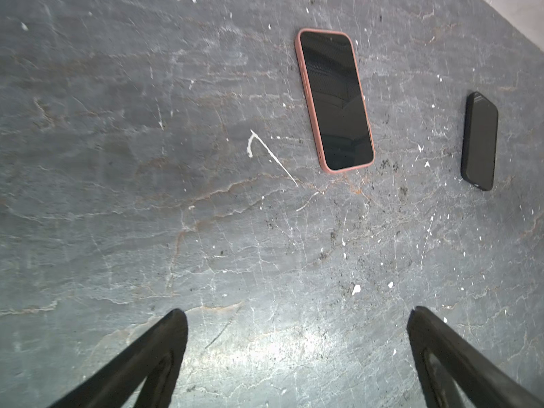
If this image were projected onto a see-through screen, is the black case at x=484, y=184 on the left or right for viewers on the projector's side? right
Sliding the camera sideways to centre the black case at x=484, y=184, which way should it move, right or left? right
